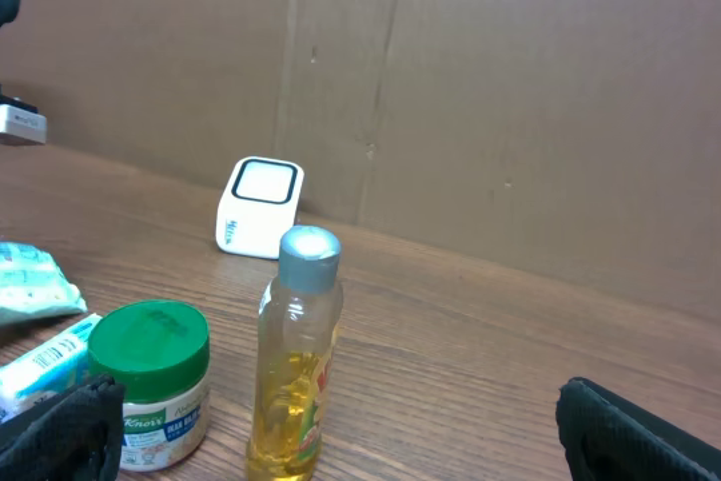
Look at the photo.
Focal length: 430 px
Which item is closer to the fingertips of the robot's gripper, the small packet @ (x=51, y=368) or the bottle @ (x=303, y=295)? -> The bottle.
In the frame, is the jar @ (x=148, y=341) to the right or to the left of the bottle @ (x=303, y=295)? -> Left.
